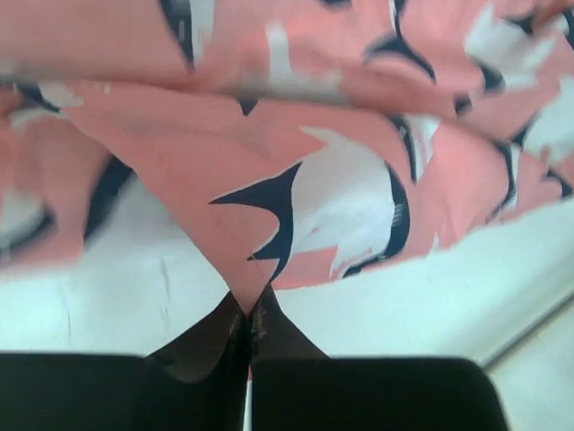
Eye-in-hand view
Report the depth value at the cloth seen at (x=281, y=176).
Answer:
19.7 cm
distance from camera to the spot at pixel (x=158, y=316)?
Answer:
24.3 cm
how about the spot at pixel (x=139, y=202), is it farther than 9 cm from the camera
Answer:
Yep
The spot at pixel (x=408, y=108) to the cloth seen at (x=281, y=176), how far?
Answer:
12.1 cm
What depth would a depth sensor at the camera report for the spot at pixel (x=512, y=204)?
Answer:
32.0 cm
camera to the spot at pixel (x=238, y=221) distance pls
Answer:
17.2 cm
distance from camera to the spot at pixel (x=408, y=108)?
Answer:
27.3 cm
